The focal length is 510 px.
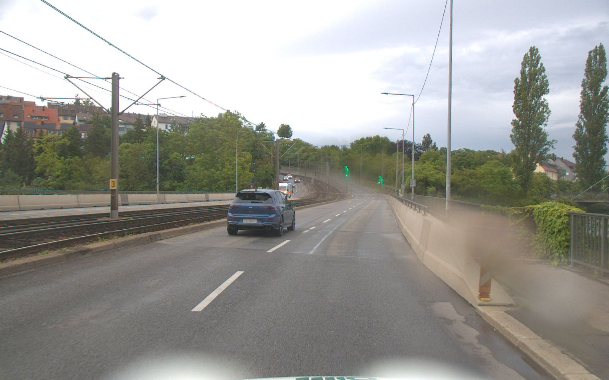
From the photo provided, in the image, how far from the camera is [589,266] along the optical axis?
9526 mm

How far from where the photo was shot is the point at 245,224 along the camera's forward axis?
15.2m

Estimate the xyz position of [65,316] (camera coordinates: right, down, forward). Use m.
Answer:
(-2.72, 1.37, 5.71)

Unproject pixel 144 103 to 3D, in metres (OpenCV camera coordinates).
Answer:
(-6.72, -3.25, 20.90)

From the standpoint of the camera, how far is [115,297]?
6897 mm

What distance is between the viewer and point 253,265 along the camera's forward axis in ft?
32.4

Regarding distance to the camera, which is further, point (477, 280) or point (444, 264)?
point (444, 264)

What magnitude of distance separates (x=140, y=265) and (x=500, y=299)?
622 cm

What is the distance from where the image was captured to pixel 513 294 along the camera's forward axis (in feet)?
22.8

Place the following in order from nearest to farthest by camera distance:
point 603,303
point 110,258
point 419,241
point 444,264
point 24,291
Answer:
point 603,303 < point 24,291 < point 444,264 < point 110,258 < point 419,241

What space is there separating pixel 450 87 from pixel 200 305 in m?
18.8

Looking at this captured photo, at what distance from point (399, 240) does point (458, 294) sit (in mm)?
8120

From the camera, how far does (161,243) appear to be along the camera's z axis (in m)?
13.2

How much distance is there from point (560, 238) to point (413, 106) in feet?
139

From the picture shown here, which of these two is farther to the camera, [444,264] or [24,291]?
[444,264]

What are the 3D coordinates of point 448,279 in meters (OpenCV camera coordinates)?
(2.40, 1.54, 8.89)

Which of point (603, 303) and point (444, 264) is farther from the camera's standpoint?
point (444, 264)

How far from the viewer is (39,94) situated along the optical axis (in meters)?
20.6

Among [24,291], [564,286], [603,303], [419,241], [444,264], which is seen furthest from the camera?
[419,241]

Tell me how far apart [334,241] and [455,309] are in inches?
328

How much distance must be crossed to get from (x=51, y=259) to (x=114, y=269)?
4.20 feet

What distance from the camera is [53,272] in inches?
337

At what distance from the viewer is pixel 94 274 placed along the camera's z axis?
8.42 meters
